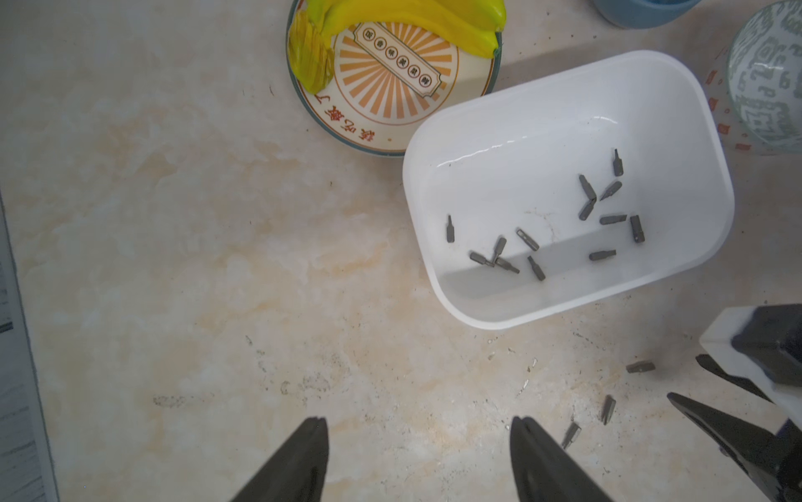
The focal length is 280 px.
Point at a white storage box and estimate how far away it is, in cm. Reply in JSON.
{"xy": [521, 144], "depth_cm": 27.4}
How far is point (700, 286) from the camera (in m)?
0.27
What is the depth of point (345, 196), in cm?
27.6
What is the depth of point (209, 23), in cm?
28.1
